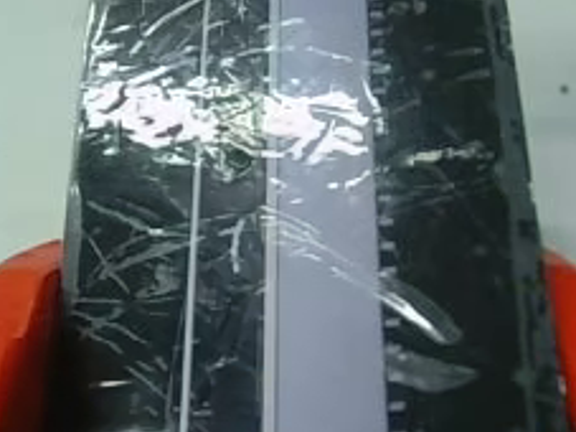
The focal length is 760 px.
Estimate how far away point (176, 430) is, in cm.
9.7
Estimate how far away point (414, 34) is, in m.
0.117
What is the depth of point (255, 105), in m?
0.116
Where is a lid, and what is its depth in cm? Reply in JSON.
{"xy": [310, 263], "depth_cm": 10.4}
